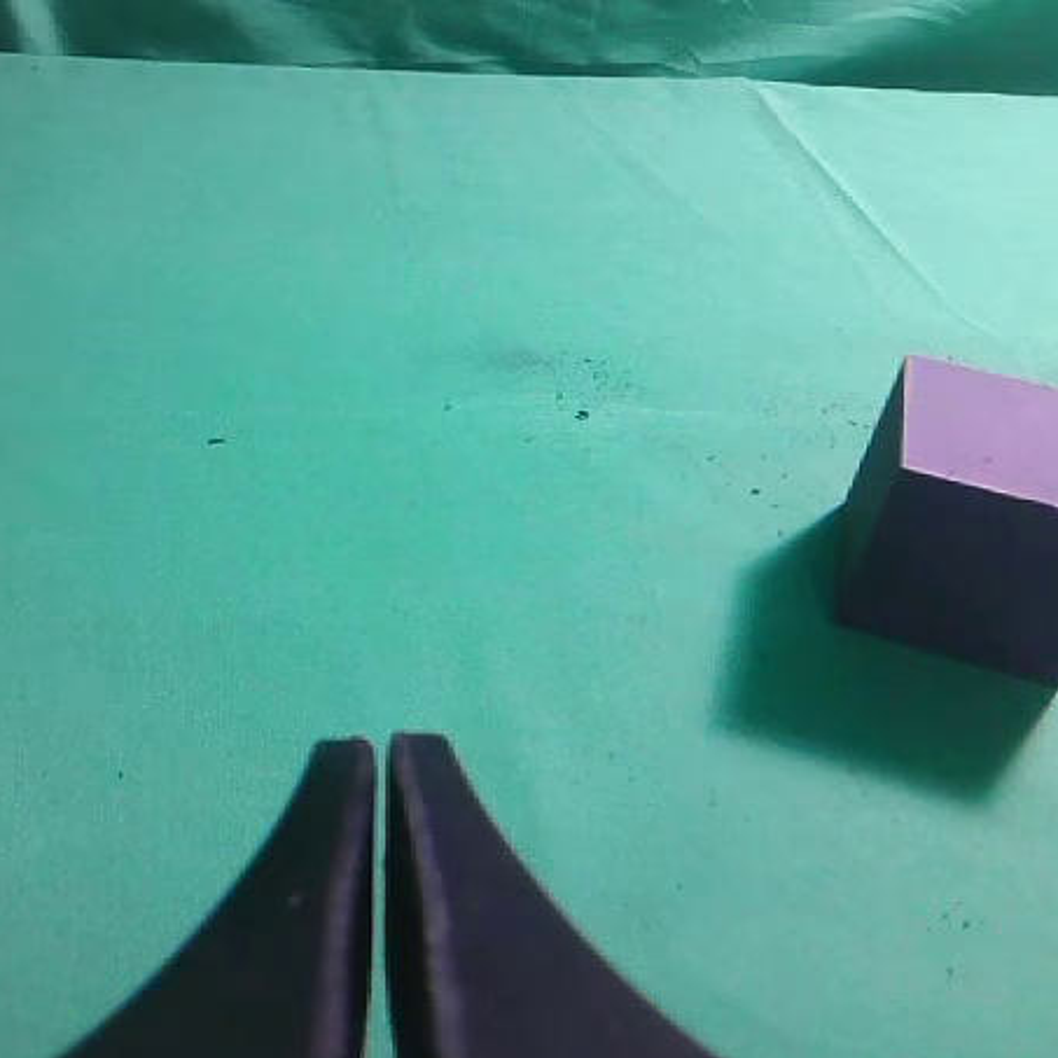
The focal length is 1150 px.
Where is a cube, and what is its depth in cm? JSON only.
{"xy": [979, 517], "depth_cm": 30.1}
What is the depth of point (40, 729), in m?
0.30
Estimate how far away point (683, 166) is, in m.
0.58
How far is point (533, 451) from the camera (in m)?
0.40
